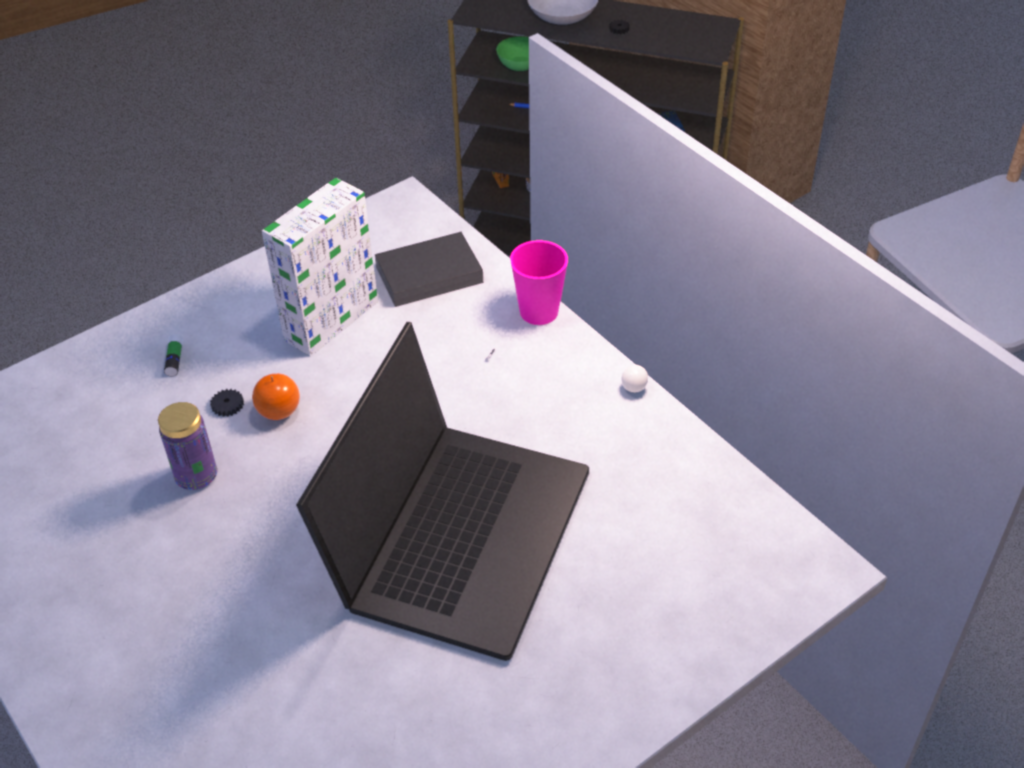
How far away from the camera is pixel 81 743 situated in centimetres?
155.5

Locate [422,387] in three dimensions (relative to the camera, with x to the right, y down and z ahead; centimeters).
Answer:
(-12.2, 0.5, 178.9)

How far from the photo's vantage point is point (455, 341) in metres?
2.009

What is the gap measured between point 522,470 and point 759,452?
64.9 cm

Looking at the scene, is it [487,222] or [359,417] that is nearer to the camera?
[359,417]

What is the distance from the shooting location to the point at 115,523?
1780 mm

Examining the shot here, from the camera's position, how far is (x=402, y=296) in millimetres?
2053

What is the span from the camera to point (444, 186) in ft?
12.224

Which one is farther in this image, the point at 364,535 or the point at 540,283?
the point at 540,283

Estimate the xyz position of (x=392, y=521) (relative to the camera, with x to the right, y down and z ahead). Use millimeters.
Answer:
(-159, 183, 1746)

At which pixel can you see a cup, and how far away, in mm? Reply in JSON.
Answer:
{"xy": [539, 290], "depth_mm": 1963}

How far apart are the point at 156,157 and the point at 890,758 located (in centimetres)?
262.8

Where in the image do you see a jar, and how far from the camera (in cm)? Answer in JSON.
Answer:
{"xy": [187, 445], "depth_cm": 174.5}

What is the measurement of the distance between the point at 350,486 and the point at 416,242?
0.650 m

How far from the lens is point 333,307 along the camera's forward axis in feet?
6.501

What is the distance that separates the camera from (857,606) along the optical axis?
1688 mm

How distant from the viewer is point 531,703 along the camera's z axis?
158.0 cm

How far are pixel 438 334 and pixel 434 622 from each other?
530mm

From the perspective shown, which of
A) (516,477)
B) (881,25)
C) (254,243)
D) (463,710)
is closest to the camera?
(463,710)
